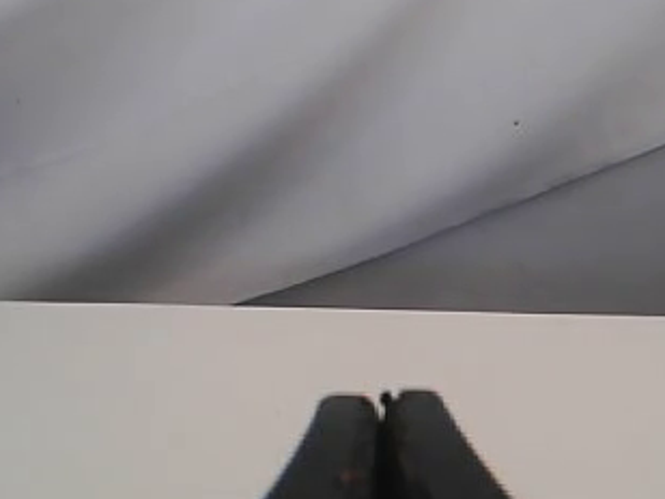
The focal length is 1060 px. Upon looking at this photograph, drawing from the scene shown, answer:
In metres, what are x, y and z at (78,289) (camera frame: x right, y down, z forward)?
(-0.234, 0.036, 0.988)

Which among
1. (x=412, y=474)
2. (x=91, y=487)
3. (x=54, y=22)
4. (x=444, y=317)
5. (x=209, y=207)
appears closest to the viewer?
(x=412, y=474)

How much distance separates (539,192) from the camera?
97.1 cm

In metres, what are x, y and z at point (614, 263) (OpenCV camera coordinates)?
(0.270, 0.013, 1.006)

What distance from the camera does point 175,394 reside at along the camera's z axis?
2.001 feet

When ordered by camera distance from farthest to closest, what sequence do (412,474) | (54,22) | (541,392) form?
(54,22), (541,392), (412,474)

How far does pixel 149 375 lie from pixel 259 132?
1.175ft

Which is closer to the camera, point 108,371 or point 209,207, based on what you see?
point 108,371

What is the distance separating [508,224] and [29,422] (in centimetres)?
53.4

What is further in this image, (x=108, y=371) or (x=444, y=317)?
(x=444, y=317)

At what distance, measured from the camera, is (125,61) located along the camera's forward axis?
0.913 m

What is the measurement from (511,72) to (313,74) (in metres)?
0.175

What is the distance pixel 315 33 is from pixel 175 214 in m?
0.207

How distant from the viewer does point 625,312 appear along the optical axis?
102.7 centimetres

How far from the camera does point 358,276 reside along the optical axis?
39.32 inches

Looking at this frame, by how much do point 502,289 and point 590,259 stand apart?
8.9 cm

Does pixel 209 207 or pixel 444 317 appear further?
pixel 209 207

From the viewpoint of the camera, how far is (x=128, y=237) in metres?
0.971

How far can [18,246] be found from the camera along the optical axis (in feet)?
3.182

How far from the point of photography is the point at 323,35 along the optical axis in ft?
2.992

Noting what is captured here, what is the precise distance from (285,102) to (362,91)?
0.226ft

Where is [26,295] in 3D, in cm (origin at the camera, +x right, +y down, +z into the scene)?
(-28.0, 4.2, 98.8)

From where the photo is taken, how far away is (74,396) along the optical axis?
60.6cm
